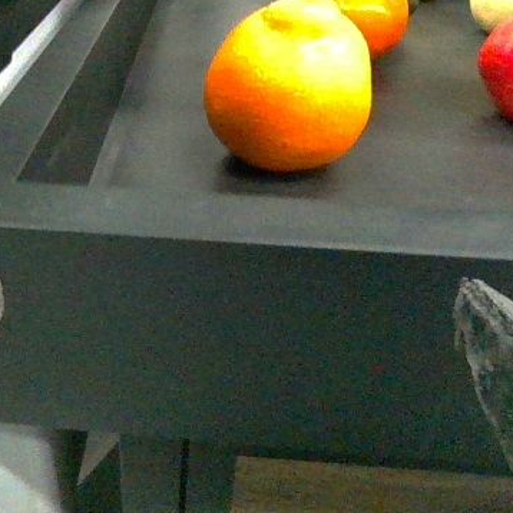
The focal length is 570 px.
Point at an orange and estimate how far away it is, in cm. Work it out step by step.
Pixel: (290, 83)
Endpoints: (223, 145), (360, 30)
Apparent span = sqrt((360 - 223)^2 + (145 - 30)^2) = 179 px
Real span ≈ 9.3 cm
Distance from the camera = focal length * real span / apparent span = 570 * 9.3 / 179 = 29.6 cm
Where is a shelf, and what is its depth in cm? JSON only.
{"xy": [293, 298], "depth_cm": 17.8}
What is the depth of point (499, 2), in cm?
47.8
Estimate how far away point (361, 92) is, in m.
0.289
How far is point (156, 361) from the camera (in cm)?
19.4
